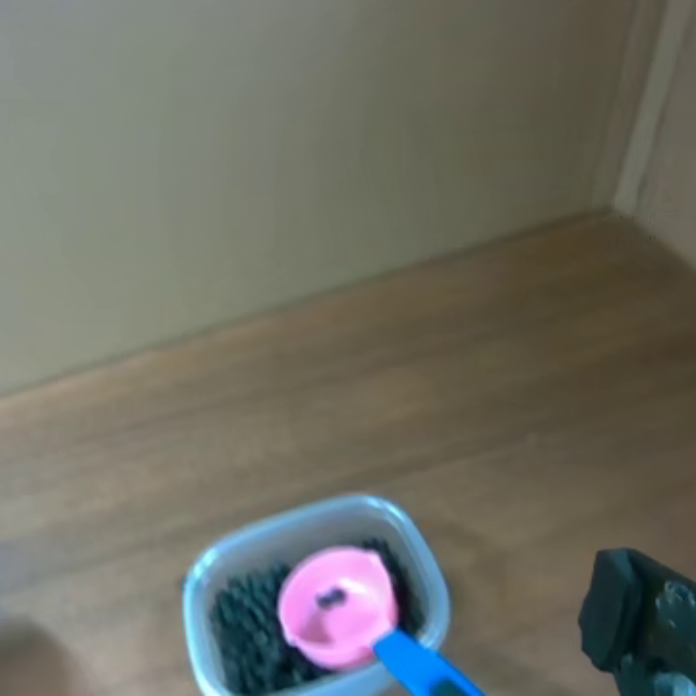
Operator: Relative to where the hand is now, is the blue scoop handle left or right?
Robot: right
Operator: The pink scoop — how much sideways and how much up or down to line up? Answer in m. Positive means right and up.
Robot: (0.024, -0.263)
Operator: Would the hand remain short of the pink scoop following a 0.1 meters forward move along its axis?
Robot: yes
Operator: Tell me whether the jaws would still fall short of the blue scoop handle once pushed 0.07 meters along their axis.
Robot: yes
